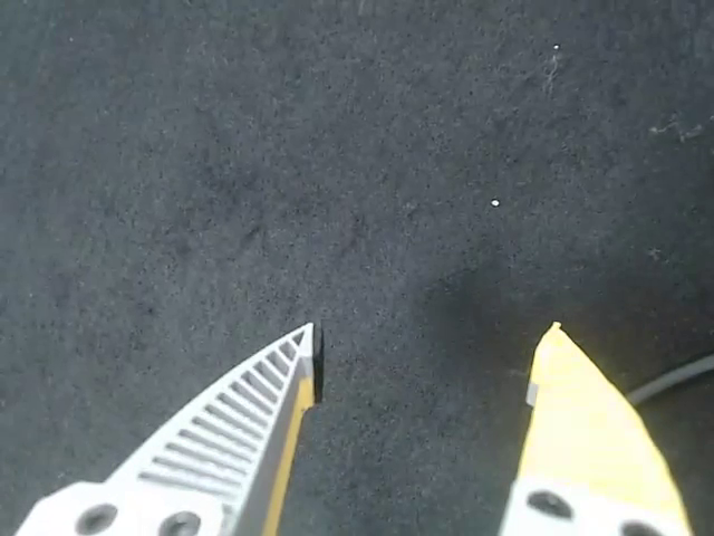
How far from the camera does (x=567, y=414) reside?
9.5 cm

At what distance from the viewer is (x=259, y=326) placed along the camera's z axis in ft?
0.595

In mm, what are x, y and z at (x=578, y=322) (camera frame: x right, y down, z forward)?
(74, 19, 162)

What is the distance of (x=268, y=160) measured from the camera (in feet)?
0.582

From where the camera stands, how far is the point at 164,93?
18.2cm

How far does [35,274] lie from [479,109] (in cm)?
17.4

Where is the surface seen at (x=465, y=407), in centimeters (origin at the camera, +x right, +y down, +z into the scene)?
(4.0, 4.8, 17.0)

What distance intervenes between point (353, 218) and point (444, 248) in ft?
0.106

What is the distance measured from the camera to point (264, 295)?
0.180m

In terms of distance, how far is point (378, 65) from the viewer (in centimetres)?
16.9

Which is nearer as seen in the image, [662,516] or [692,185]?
[662,516]

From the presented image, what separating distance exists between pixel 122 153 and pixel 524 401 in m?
0.165

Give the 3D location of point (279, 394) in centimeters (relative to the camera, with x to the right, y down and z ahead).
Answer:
(-1.3, 2.7, 10.3)

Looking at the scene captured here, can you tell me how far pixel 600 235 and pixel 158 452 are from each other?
0.139 metres

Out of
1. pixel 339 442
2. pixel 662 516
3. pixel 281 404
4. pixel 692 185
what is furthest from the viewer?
pixel 339 442

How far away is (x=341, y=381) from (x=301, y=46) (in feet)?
0.379

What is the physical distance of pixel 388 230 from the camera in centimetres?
17.1

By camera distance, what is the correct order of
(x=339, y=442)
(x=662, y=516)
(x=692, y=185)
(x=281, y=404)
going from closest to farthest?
(x=662, y=516)
(x=281, y=404)
(x=692, y=185)
(x=339, y=442)

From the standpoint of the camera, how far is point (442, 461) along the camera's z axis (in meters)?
0.173

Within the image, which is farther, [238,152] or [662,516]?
[238,152]

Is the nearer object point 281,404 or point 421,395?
point 281,404

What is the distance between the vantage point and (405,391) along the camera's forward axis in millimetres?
173

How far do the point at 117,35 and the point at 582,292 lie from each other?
7.22 inches
